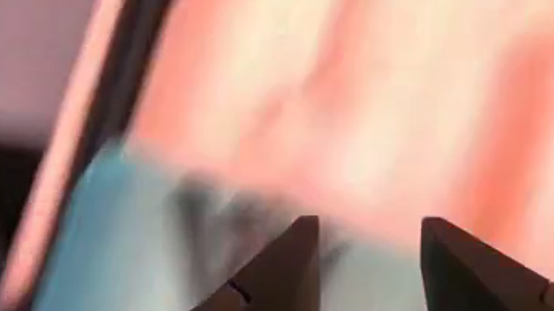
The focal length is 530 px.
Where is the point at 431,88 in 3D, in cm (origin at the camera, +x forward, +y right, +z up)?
(26.7, 8.1, 3.5)

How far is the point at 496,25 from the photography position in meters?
0.260

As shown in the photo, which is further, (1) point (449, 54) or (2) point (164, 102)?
(2) point (164, 102)

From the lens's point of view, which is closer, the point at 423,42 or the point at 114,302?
the point at 423,42

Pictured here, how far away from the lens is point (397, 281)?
0.269 meters

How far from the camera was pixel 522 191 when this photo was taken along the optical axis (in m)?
0.255

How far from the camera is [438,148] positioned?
0.872 ft

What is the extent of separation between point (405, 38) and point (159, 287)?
0.622ft

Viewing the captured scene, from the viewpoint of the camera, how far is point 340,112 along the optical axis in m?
0.278

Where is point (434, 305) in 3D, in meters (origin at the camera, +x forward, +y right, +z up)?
(0.092, 0.028, -0.027)

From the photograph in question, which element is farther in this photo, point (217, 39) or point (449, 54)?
point (217, 39)

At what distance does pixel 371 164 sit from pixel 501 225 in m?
0.073

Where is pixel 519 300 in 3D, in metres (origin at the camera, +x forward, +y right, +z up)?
(0.067, 0.032, -0.019)

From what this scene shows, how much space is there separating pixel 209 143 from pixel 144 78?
2.09 inches

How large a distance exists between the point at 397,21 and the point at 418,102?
44 mm

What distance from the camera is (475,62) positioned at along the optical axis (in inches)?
10.32

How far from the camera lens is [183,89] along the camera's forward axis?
29.8 cm

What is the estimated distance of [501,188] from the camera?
0.258 metres

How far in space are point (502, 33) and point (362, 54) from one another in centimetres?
7.3

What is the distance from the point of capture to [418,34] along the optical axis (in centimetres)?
26.9

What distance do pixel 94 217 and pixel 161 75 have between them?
0.088m
